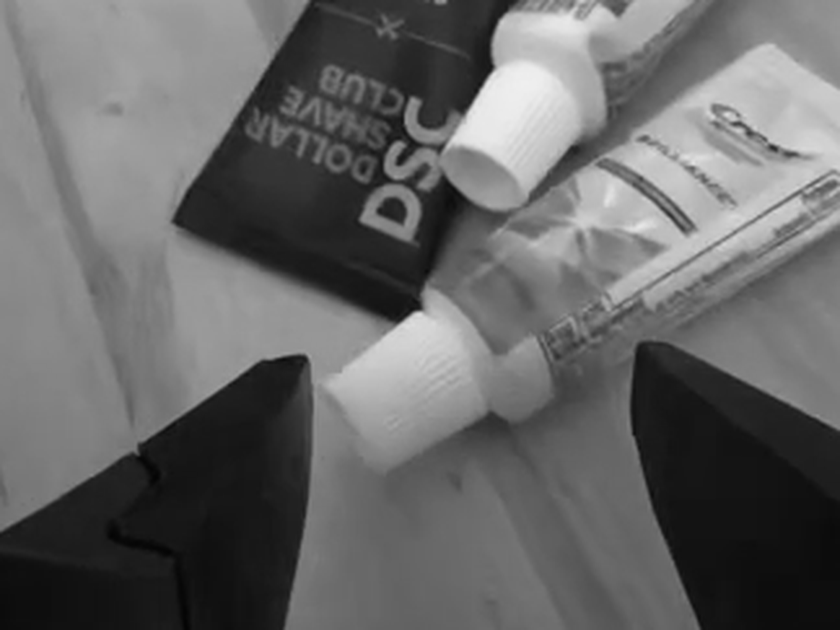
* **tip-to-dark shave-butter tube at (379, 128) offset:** left: 0.5 inches, then up: 0.9 inches, then forward: 1.6 inches
